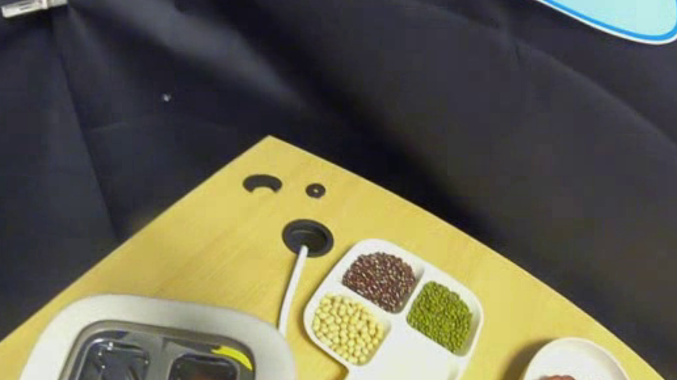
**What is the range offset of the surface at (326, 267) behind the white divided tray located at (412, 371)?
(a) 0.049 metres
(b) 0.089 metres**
b

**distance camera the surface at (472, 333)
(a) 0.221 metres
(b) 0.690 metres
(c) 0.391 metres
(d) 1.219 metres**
c

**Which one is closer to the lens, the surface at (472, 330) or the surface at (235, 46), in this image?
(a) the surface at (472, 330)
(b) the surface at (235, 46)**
a

